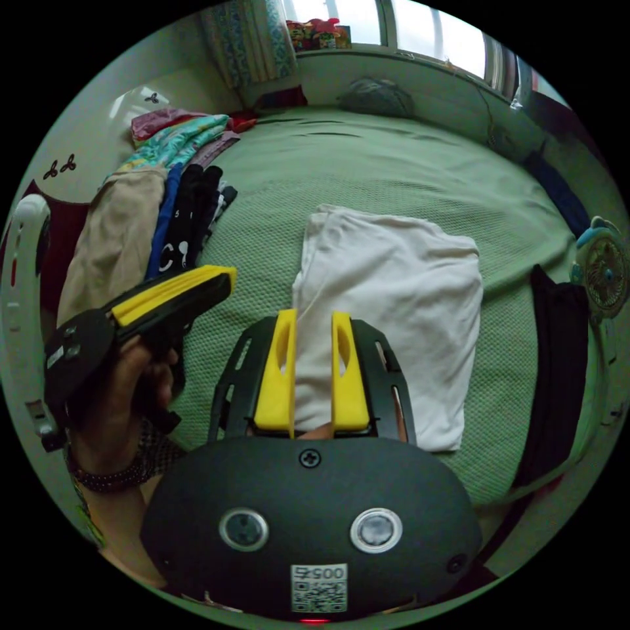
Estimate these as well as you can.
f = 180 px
1. How much more remote from the camera is pixel [262, 207] than pixel [190, 433]?
[A] 14.3 cm
[B] 5.9 cm
[C] 9.2 cm
C
2. please estimate depth for pixel [365, 239]
[A] 24.4 cm
[B] 10.6 cm
[C] 7.0 cm
[D] 16.1 cm
A
3. At what distance from the camera does pixel [201, 254] appear?
[A] 28.3 cm
[B] 58.1 cm
[C] 119.2 cm
A
4. Pixel [347, 169] and pixel [201, 254]: distance?
[A] 35.8 cm
[B] 72.0 cm
A
5. Estimate depth: pixel [347, 169].
[A] 300.3 cm
[B] 144.0 cm
[C] 69.1 cm
[D] 33.1 cm
D
6. Check whether the distance from the camera to pixel [340, 398] exceeds 16 cm.
[A] Yes
[B] No
B
7. At what distance from the camera does pixel [356, 411] appear?
[A] 6.4 cm
[B] 3.2 cm
A
8. Any idea how far pixel [365, 239] is from pixel [340, 398]?
[A] 38.1 cm
[B] 9.0 cm
[C] 14.6 cm
[D] 23.5 cm
D
